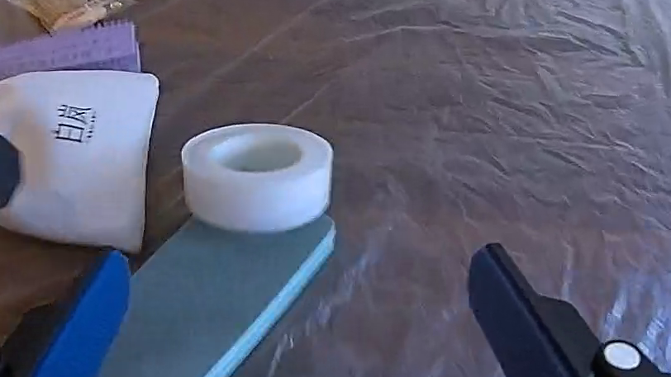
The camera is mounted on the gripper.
Input: How wide must the gripper open to fit around the tape roll near (251, 179), in centimeters?
Output: 4.6
Input: I'd like the distance from the camera to the tape roll near (251, 179). Answer in centimeters.
Output: 15.1
